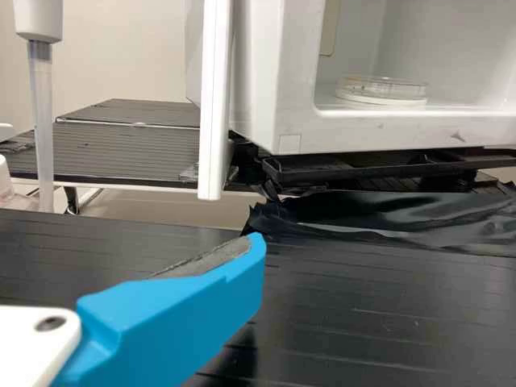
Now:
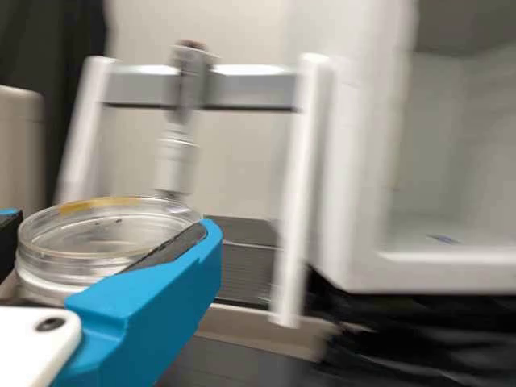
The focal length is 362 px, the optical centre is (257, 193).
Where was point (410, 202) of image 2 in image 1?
[340, 73]
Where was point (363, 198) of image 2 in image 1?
[301, 41]
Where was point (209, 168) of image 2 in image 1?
[110, 43]
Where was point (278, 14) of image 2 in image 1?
out of view
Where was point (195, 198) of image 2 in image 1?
[97, 82]
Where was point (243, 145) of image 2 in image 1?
[149, 13]
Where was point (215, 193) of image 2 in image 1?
[121, 74]
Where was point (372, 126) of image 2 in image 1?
out of view
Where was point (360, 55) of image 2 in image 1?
out of view
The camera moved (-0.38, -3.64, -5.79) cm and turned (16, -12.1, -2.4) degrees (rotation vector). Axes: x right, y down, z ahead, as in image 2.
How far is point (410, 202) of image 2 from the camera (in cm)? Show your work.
Match in image 1: (340, 73)
Lens distortion: small
Without the rotation = (340, 73) rotated by (-16, 12.1, 2.4) degrees = (423, 179)
Disparity in y = 179 - 202 = -23 px
Pixels from centre = 179 - 193 = -14 px
Depth = (focal length × move down - pixels from centre × move ahead) / disparity = (362 × (-3.64) - (-14) × (-5.79)) / (-23) = (-1317.68 - 81.06) / (-23) = -1398.74 / (-23) = 60.8 cm
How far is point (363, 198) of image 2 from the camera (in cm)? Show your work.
Match in image 1: (301, 41)
Lens distortion: small
Without the rotation = (301, 41) rotated by (-16, 12.1, 2.4) degrees = (380, 149)
Disparity in y = 149 - 198 = -49 px
Pixels from centre = 149 - 193 = -44 px
Depth = (focal length × move down - pixels from centre × move ahead) / disparity = (362 × (-3.64) - (-44) × (-5.79)) / (-49) = (-1317.68 - 254.76) / (-49) = -1572.44 / (-49) = 32.1 cm
